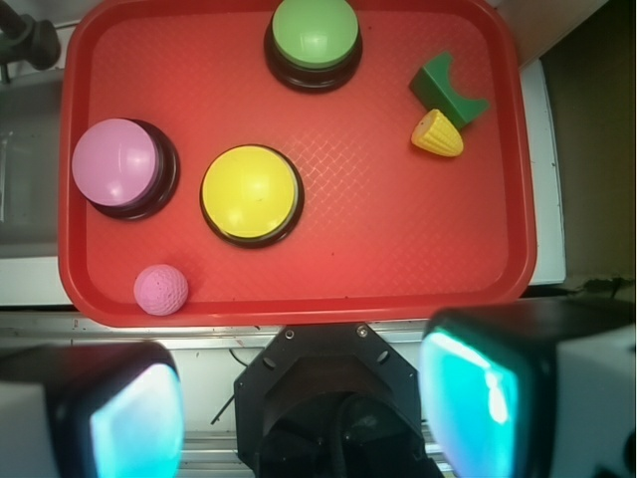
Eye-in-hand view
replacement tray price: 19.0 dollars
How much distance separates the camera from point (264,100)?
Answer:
approximately 305 millimeters
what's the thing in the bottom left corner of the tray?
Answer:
a pink textured ball
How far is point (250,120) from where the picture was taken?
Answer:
approximately 303 millimeters
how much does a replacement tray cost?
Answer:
a replacement tray costs 19.0 dollars.
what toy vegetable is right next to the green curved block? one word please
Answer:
corn
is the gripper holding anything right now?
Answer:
no, the gripper isn't holding anything.
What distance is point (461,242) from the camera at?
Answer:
approximately 300 millimeters
